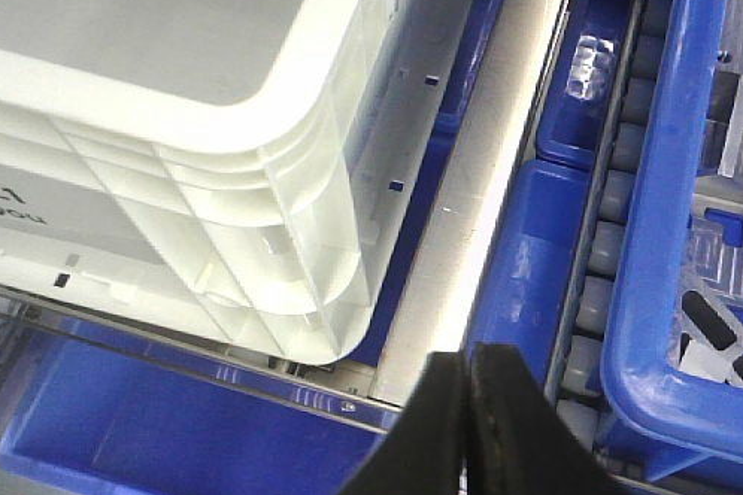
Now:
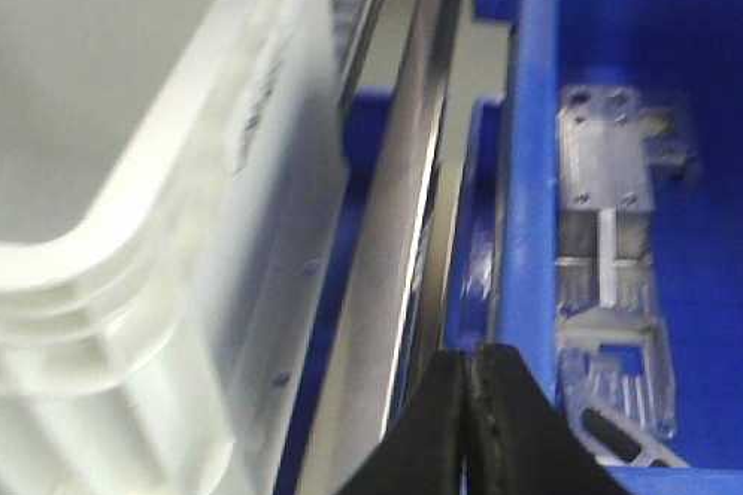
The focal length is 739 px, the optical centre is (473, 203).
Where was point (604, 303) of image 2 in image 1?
[723, 171]
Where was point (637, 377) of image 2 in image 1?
[736, 248]
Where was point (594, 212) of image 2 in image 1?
[733, 75]
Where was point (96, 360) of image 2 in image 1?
[265, 200]
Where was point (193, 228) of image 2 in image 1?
[352, 77]
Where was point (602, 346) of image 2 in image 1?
[708, 211]
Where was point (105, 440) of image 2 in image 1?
[258, 253]
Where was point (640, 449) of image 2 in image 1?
[729, 337]
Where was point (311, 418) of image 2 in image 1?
[420, 230]
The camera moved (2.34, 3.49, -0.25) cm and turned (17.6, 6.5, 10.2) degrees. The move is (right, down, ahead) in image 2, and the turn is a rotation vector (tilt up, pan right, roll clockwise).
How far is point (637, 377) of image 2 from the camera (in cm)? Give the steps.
In image 1: (736, 248)
Lens distortion: small
With the camera's turn undone = (736, 248) rotated by (-17.6, -6.5, -10.2) degrees = (681, 438)
Disparity in y = 438 − 377 = 61 px
Pixels from centre = 438 − 203 = 235 px
Depth = (focal length × move down − pixels from centre × move ahead) / disparity = (739 × 3.49 − 235 × (-0.25)) / 61 = (2579.11 − (-58.75)) / 61 = 2637.86 / 61 = 43.2 cm
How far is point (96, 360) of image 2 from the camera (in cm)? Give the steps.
In image 1: (265, 200)
Lens distortion: small
With the camera's turn undone = (265, 200) rotated by (-17.6, -6.5, -10.2) degrees = (181, 488)
Disparity in y = 488 − 360 = 128 px
Pixels from centre = 488 − 203 = 285 px
Depth = (focal length × move down − pixels from centre × move ahead) / disparity = (739 × 3.49 − 285 × (-0.25)) / 128 = (2579.11 − (-71.25)) / 128 = 2650.36 / 128 = 20.7 cm
